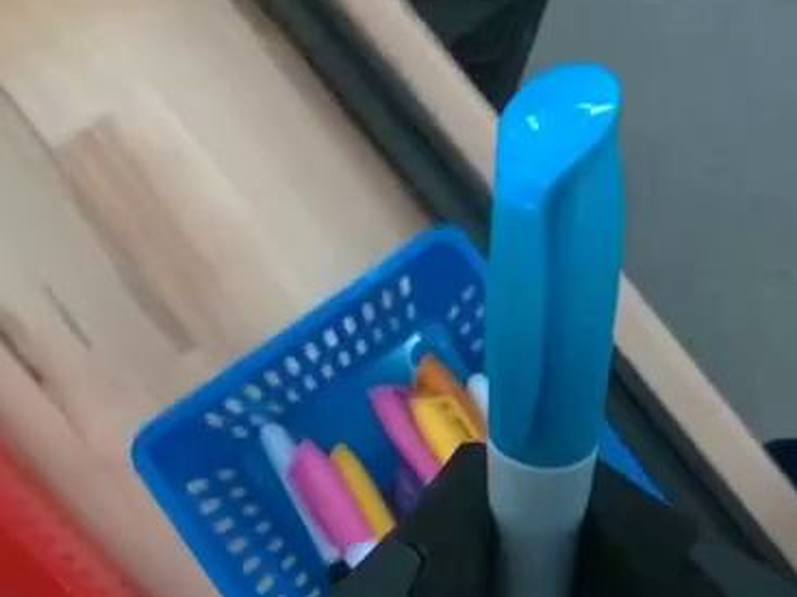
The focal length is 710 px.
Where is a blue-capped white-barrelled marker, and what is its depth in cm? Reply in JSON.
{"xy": [554, 220], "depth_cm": 6.0}
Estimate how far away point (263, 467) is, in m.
0.243
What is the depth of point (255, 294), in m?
0.256
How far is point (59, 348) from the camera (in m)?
0.248
